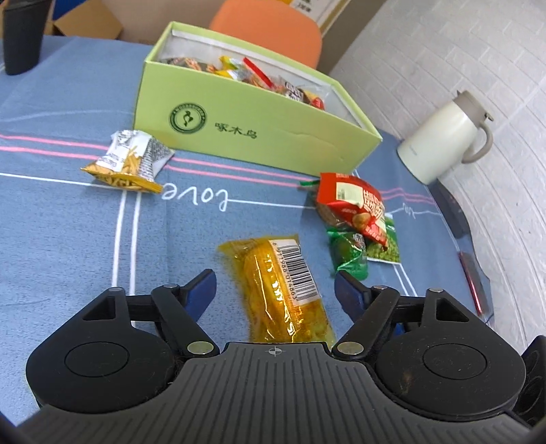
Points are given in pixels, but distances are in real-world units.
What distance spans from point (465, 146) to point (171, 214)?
63.5cm

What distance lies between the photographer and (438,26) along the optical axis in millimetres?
568

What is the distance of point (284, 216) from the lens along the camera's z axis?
267 mm

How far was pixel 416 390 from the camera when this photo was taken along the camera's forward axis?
0.042 m

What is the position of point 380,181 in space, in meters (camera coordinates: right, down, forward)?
(0.186, -0.058, 0.437)

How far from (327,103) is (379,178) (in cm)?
16.6

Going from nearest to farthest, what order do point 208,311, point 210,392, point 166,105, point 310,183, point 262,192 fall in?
point 210,392 → point 208,311 → point 166,105 → point 262,192 → point 310,183

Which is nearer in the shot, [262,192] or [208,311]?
[208,311]

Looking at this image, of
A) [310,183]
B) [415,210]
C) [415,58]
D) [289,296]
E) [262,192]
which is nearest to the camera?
[289,296]

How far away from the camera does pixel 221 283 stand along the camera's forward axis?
19.0cm

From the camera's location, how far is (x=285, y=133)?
10.33 inches

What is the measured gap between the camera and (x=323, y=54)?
1.021m

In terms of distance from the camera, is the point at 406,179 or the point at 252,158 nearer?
the point at 252,158

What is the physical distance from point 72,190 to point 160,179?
0.084 meters

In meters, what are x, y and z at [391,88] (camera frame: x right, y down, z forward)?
(0.413, -0.453, 0.778)

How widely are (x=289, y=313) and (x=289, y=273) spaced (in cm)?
2.5

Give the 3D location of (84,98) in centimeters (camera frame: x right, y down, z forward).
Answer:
(-23.0, -13.6, 21.3)

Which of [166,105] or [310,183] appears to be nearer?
[166,105]

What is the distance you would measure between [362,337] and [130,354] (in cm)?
6.6

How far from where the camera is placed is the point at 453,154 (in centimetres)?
50.3

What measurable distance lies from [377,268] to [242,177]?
0.195m

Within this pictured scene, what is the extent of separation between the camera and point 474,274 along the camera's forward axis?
43.7cm

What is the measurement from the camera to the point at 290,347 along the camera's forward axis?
0.061 m
